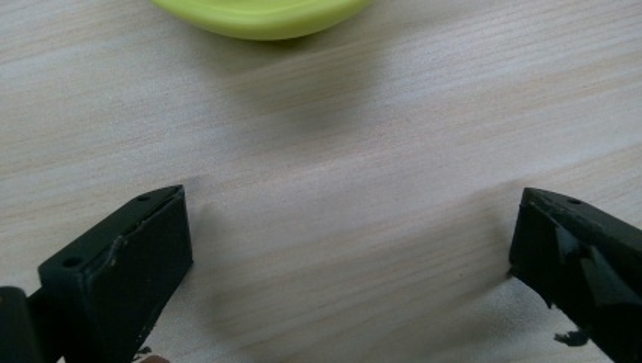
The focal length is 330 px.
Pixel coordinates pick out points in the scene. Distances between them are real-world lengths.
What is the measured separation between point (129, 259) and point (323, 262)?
2.03 inches

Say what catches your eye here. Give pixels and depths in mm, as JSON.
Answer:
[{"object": "dish", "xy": [261, 15], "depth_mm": 72}]

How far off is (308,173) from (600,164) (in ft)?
0.301

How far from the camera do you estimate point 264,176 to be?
0.335 ft

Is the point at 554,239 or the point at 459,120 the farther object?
the point at 459,120

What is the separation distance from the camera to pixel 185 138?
0.341ft

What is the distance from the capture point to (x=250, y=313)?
0.096 metres

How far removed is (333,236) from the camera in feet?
0.325

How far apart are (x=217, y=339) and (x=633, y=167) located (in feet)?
0.452

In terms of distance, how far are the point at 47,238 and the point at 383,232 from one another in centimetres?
10.2

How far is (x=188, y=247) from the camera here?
0.318 feet

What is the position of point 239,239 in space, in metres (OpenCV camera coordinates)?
(-0.025, 0.018, 0.099)

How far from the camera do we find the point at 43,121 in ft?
0.345

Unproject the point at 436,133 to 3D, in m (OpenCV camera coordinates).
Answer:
(0.037, -0.015, 0.104)

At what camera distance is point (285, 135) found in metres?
0.104

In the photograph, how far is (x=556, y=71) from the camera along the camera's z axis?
10.7 centimetres

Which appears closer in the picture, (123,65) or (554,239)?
(554,239)

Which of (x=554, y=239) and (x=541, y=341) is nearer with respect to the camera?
(x=554, y=239)
